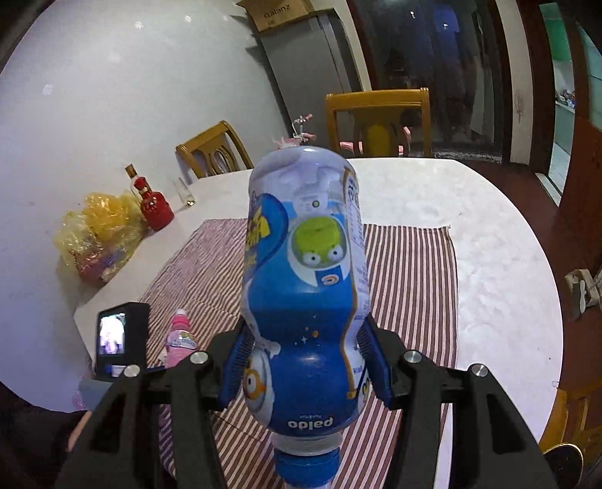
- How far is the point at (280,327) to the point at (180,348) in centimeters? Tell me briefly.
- Estimated: 28.5 centimeters.
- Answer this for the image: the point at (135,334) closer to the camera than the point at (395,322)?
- Yep.
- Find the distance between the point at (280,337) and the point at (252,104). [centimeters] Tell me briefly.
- Just about 182.9 centimeters.
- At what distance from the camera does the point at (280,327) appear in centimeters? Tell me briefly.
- Looks like 7.1 centimeters.
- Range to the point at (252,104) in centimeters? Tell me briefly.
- Maybe 151.5 centimeters.
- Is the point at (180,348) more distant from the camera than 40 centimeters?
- Nope.
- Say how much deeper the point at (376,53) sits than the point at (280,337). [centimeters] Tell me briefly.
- Roughly 162.4 centimeters farther from the camera.
